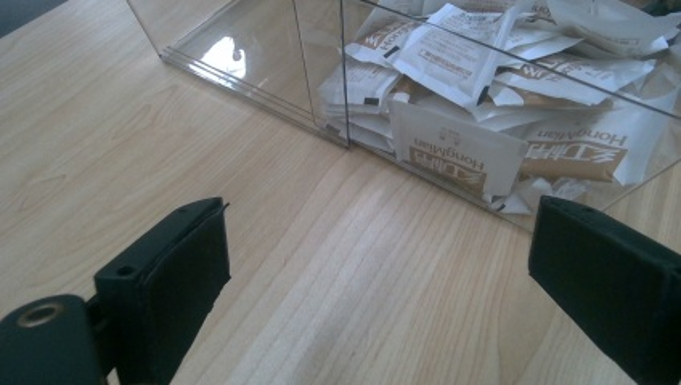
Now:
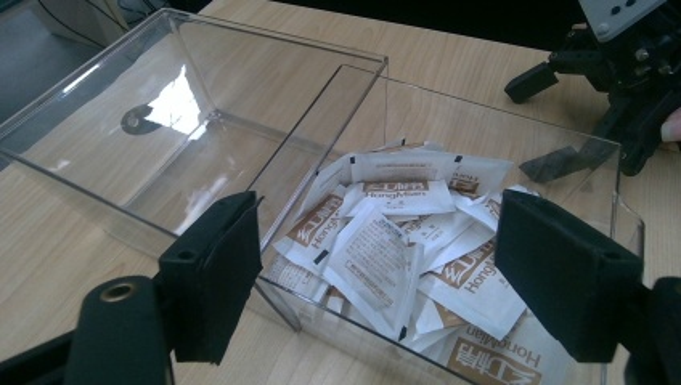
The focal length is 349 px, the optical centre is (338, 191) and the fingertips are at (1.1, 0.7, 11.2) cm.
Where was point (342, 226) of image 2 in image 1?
[417, 26]
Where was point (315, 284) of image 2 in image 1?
[382, 77]
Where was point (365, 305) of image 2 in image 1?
[438, 83]
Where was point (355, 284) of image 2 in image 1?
[429, 68]
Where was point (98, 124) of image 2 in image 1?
out of view
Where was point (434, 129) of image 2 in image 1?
out of view
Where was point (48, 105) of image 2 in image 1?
out of view
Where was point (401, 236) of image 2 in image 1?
[485, 19]
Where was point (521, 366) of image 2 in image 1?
[603, 146]
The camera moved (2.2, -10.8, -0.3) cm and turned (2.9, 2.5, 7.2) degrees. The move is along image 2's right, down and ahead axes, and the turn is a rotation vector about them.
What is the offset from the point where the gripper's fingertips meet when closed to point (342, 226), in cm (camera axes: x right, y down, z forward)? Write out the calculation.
Match in image 1: (417, 26)
Lens distortion: small
Corrected for the turn = (417, 26) rotated by (-2.9, -2.5, -7.2) degrees = (380, 41)
Parallax in y = 41 - 226 = -185 px
Pixels from centre = 41 - 191 = -150 px
Depth = (focal length * move down - pixels from centre * move ahead) / parallax = (349 * (-10.8) - (-150) * (-0.3)) / (-185) = (-3769.2 - 45) / (-185) = -3814.2 / (-185) = 20.6 cm
Right of the camera = (x - centre x) * depth / focal length = (342 - 338) * 20.6 / 349 = 0.2 cm
Down from the camera = (y - centre y) * depth / focal length = (226 - 191) * 20.6 / 349 = 2.1 cm
Offset = (right, down, depth) - fingertips = (0.2, 2.1, 20.6) - (1.1, 0.7, 11.2) = (-0.9, 1.4, 9.4) cm
Would the fingertips close on that exact spot? no
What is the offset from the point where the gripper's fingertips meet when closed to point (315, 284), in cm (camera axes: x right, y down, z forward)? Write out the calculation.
Match in image 1: (382, 77)
Lens distortion: small
Corrected for the turn = (382, 77) rotated by (-2.9, -2.5, -7.2) degrees = (353, 93)
Parallax in y = 93 - 284 = -191 px
Pixels from centre = 93 - 191 = -98 px
Depth = (focal length * move down - pixels from centre * move ahead) / parallax = (349 * (-10.8) - (-98) * (-0.3)) / (-191) = (-3769.2 - 29.4) / (-191) = -3798.6 / (-191) = 19.9 cm
Right of the camera = (x - centre x) * depth / focal length = (315 - 338) * 19.9 / 349 = -1.3 cm
Down from the camera = (y - centre y) * depth / focal length = (284 - 191) * 19.9 / 349 = 5.3 cm
Offset = (right, down, depth) - fingertips = (-1.3, 5.3, 19.9) - (1.1, 0.7, 11.2) = (-2.4, 4.6, 8.7) cm
Would the fingertips close on that exact spot? no
